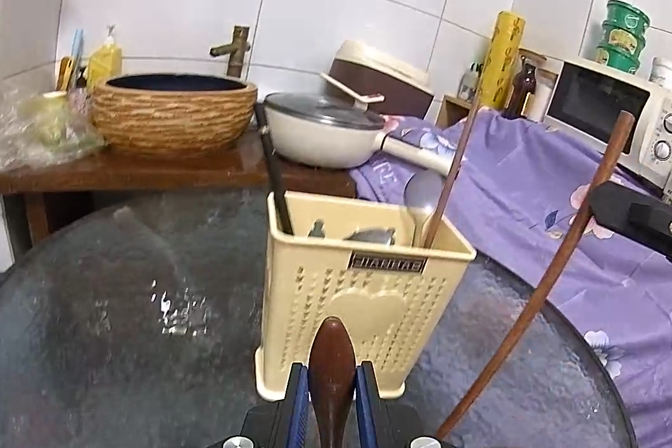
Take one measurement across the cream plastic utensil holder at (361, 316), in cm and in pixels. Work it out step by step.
Physical span ≈ 13.5 cm
Opposite edges: (263, 294), (446, 307)
Span in the image = √((446 − 263)² + (307 − 294)²) = 183 px
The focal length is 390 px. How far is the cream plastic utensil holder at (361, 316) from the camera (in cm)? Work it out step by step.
Depth = focal length × physical span ÷ span in the image = 390 × 13.5 ÷ 183 = 28.8 cm
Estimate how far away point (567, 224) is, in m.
0.786
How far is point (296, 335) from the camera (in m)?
0.276
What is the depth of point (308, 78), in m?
1.091
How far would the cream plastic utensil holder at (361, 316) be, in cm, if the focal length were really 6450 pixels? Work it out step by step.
Depth = focal length × physical span ÷ span in the image = 6450 × 13.5 ÷ 183 = 475.8 cm
